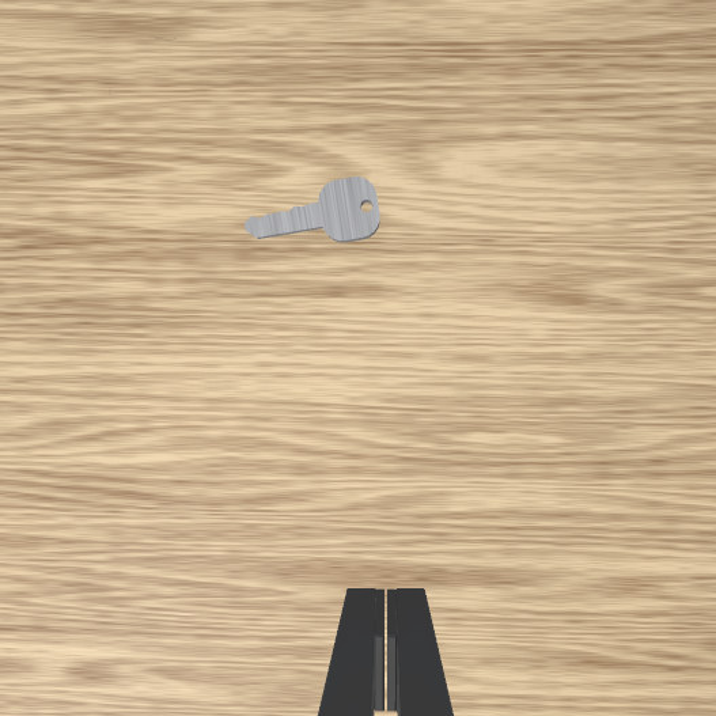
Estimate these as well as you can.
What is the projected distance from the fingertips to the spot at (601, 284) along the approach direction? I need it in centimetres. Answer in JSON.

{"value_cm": 3.2}

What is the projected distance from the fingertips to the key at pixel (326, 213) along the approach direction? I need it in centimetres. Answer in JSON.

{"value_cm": 3.0}

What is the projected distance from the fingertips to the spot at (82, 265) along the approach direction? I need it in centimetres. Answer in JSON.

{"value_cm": 3.5}

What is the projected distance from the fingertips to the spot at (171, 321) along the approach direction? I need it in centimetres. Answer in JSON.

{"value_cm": 3.5}

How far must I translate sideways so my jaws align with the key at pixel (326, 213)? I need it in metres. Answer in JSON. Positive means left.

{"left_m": 0.020}

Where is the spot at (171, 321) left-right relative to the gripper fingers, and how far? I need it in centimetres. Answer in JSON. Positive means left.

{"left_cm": 7.4}

